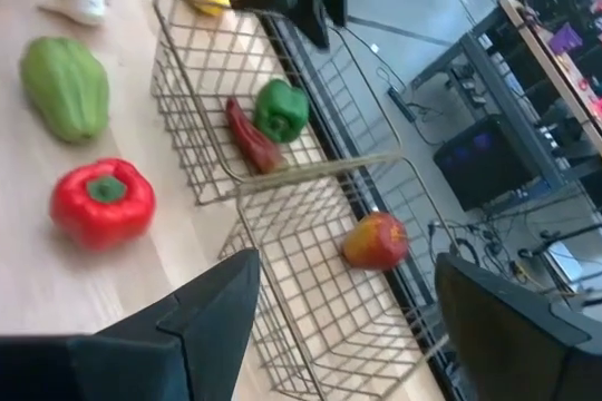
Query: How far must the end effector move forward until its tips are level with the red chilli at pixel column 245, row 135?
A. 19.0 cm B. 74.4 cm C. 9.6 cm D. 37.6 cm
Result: D
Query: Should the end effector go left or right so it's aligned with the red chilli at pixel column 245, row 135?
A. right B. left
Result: B
